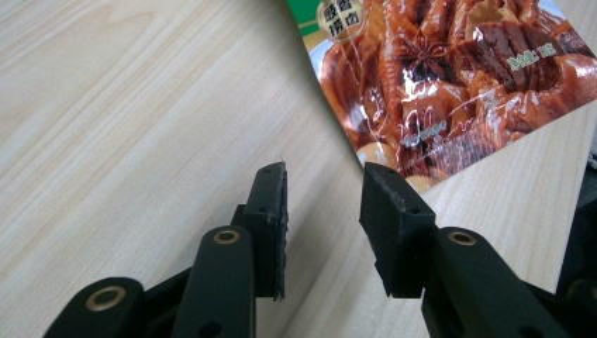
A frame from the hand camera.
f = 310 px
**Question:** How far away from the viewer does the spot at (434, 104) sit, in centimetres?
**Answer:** About 14.8 centimetres.

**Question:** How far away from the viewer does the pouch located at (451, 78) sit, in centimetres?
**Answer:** About 15.3 centimetres.

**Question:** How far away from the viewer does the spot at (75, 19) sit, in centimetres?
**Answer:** About 16.2 centimetres.

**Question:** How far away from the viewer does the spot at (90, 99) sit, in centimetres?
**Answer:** About 14.5 centimetres.

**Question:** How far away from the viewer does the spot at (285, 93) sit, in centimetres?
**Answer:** About 15.6 centimetres.

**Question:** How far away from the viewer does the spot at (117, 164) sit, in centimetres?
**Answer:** About 13.5 centimetres.

